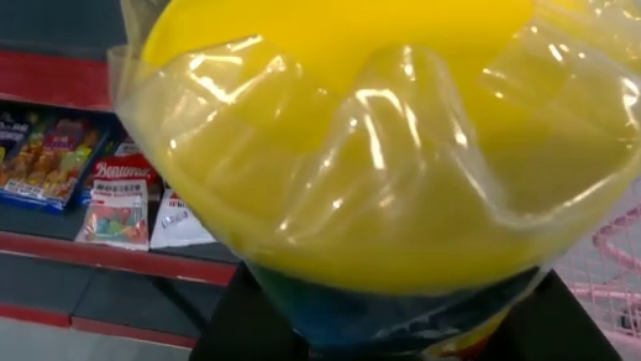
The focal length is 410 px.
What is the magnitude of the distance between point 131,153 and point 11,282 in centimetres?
65.7

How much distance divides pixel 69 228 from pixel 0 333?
60.1 cm

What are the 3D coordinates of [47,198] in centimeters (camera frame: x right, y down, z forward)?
(-47.2, 3.1, 73.9)

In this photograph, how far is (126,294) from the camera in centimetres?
108.0

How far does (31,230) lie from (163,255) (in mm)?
243

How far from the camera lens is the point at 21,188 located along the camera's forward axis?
2.470ft

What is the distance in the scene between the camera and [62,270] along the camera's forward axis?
112.7 centimetres

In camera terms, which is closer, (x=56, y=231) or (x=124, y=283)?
(x=56, y=231)

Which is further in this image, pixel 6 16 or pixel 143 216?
pixel 143 216

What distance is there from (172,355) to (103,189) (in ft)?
1.67

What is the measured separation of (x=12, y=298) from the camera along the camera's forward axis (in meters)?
1.10

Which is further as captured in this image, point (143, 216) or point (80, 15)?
point (143, 216)

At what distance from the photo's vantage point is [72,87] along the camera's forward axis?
0.34 meters

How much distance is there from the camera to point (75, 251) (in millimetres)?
728

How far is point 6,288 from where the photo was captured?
1.11m

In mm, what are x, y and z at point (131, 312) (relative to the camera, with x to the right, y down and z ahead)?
(-474, 333, 1058)

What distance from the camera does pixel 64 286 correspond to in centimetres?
110.6
